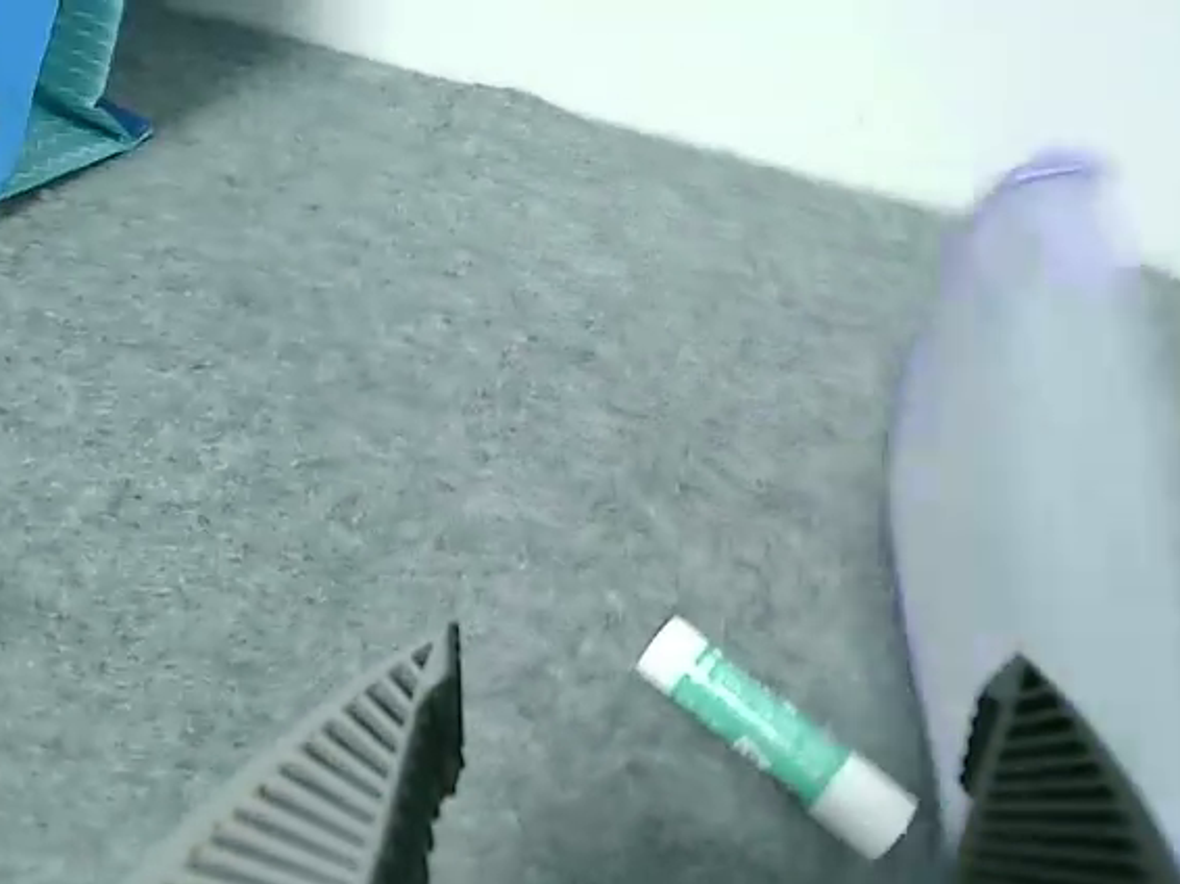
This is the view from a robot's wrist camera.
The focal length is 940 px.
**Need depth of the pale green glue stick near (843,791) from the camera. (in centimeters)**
25.4 centimeters

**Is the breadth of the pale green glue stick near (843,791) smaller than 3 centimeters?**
Yes

